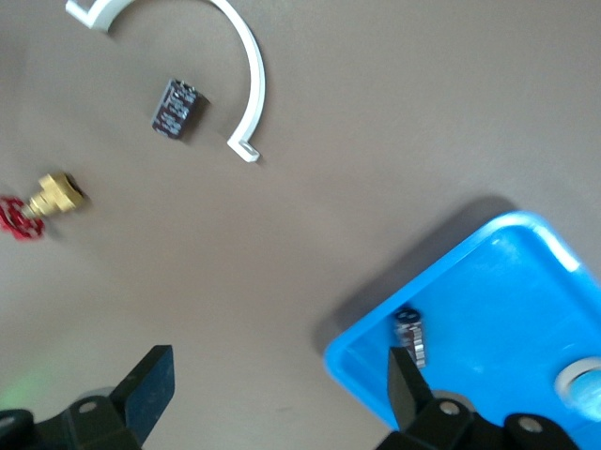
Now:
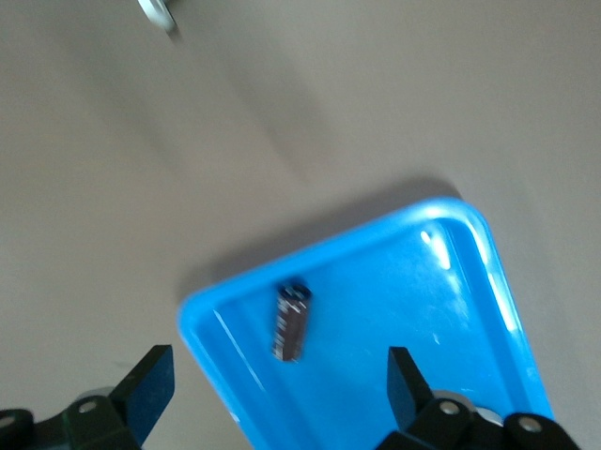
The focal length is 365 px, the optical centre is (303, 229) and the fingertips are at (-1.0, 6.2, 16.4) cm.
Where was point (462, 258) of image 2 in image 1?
[532, 250]
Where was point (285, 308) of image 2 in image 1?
[405, 330]
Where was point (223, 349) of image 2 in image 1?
[362, 376]
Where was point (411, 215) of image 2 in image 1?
[484, 230]
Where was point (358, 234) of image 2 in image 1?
[449, 260]
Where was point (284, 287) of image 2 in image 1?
[397, 314]
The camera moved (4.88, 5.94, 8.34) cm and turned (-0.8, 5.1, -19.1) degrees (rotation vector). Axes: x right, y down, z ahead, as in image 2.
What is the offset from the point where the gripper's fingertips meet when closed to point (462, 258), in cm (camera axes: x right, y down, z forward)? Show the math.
In image 1: (532, 250)
Lens distortion: small
With the camera's turn undone = (532, 250) rotated by (0.8, -5.1, 19.1) degrees = (472, 309)
Parallax in y = 309 − 258 = 51 px
Pixels from centre = 309 − 229 = 80 px
Depth = (focal length × move down − pixels from centre × move ahead) ÷ parallax = (365 × 5.94 − 80 × 8.34) ÷ 51 = (2168.1 − 667.2) ÷ 51 = 1500.9 ÷ 51 = 29.4 cm
Right of the camera = (x − centre x) × depth ÷ focal length = (462 − 303) × 29.4 ÷ 365 = 12.8 cm
Down from the camera = (y − centre y) × depth ÷ focal length = (258 − 229) × 29.4 ÷ 365 = 2.3 cm
From the fingertips = (right, down, depth) − fingertips = (12.8, 2.3, 29.4) − (-1.0, 6.2, 16.4) = (13.8, -3.9, 13.0) cm
Would the fingertips close on that exact spot? no
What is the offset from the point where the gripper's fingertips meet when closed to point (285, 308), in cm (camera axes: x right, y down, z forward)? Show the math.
In image 1: (405, 330)
Lens distortion: small
With the camera's turn undone = (405, 330) rotated by (0.8, -5.1, 19.1) degrees = (334, 345)
Parallax in x = 334 − 285 = 49 px
Pixels from centre = 334 − 303 = 31 px
Depth = (focal length × move right − pixels from centre × move ahead) ÷ parallax = (365 × 4.88 − 31 × 8.34) ÷ 49 = (1781.2 − 258.54) ÷ 49 = 1522.66 ÷ 49 = 31.1 cm
Right of the camera = (x − centre x) × depth ÷ focal length = (285 − 303) × 31.1 ÷ 365 = -1.5 cm
Down from the camera = (y − centre y) × depth ÷ focal length = (308 − 229) × 31.1 ÷ 365 = 6.7 cm
From the fingertips = (right, down, depth) − fingertips = (-1.5, 6.7, 31.1) − (-1.0, 6.2, 16.4) = (-0.5, 0.5, 14.7) cm
Would the fingertips close on that exact spot? no
